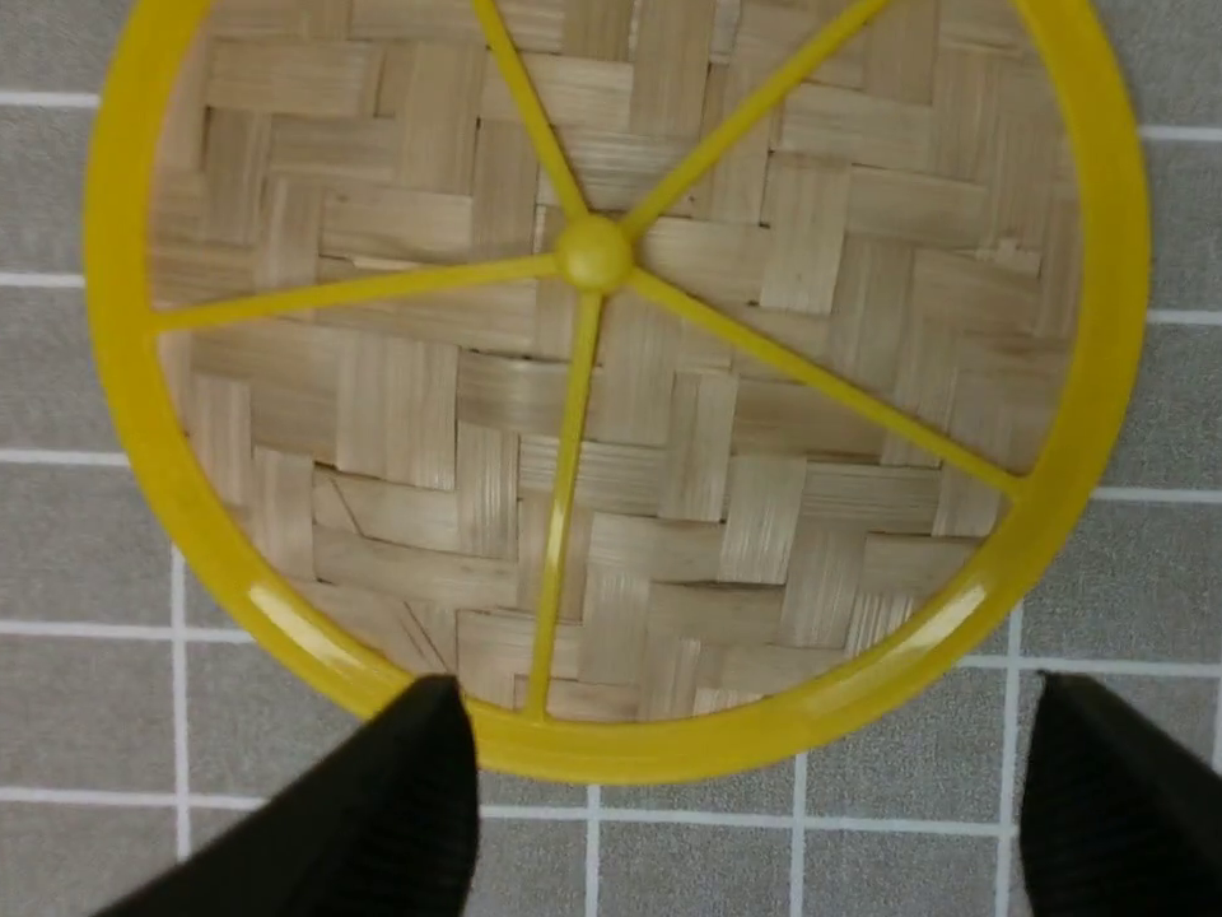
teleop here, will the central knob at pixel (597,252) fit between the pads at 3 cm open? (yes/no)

yes

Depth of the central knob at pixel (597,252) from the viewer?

19.8 cm from the camera.

